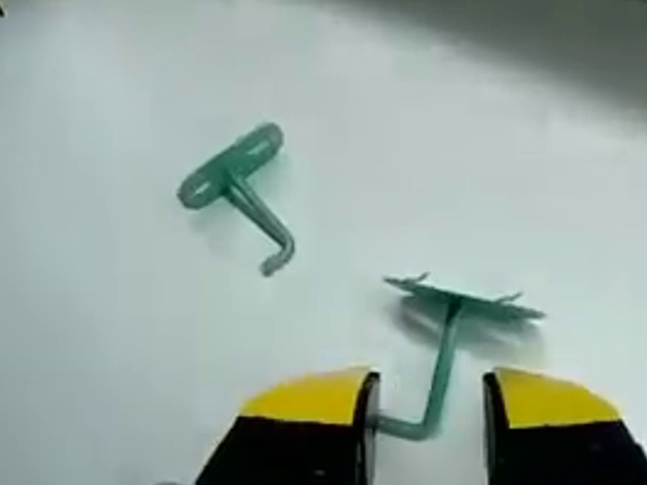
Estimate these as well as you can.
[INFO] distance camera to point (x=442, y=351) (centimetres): 14
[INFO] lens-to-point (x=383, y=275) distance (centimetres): 16
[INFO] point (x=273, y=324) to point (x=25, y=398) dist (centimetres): 11
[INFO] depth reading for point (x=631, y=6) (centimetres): 19
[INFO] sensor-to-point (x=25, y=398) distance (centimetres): 17
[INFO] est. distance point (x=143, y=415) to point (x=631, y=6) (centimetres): 26
